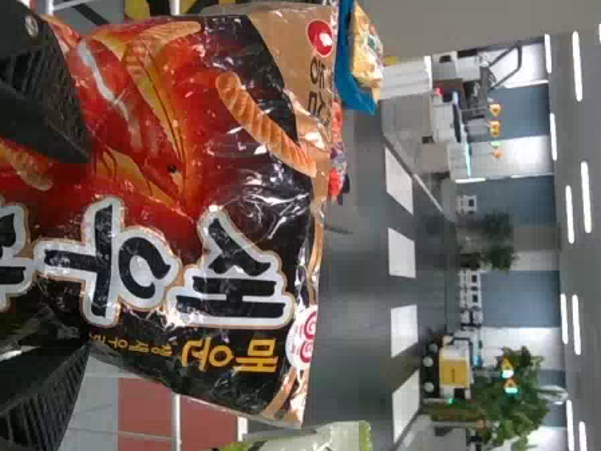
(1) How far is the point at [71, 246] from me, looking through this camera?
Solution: ~16.6 cm
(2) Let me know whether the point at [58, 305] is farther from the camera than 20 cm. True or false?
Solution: false
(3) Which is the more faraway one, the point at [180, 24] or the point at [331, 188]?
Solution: the point at [331, 188]
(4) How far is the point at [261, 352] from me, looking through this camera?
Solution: ~17.6 cm
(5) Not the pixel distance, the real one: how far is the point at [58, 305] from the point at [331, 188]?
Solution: ~114.3 cm
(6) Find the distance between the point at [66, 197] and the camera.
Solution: ~16.9 cm
